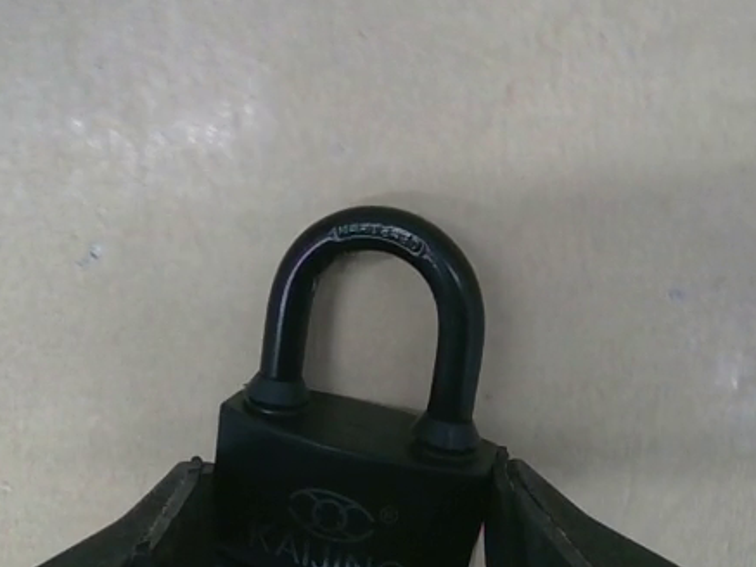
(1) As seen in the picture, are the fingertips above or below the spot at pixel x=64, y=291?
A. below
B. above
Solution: A
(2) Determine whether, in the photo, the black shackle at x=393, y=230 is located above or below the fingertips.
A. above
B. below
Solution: A
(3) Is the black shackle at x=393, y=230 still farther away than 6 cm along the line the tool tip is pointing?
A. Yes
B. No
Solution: B
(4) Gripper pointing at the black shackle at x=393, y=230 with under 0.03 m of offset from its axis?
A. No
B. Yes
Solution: A
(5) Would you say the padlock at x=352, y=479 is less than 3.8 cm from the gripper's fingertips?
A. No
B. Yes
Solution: B
